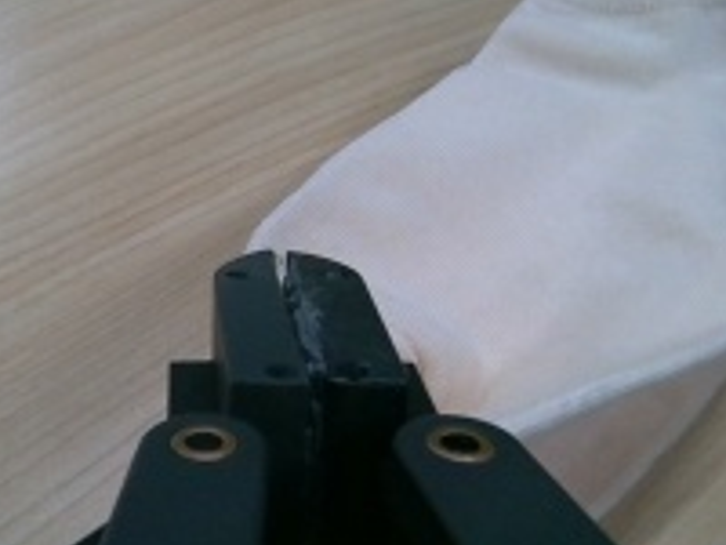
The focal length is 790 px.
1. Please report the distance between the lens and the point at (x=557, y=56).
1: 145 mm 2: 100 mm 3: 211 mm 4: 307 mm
3: 211 mm
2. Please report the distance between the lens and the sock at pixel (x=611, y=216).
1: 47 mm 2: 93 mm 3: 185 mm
3: 185 mm
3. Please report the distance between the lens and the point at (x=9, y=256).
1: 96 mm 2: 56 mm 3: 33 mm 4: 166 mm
4: 166 mm
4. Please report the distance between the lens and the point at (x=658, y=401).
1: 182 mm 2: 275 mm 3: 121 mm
1: 182 mm
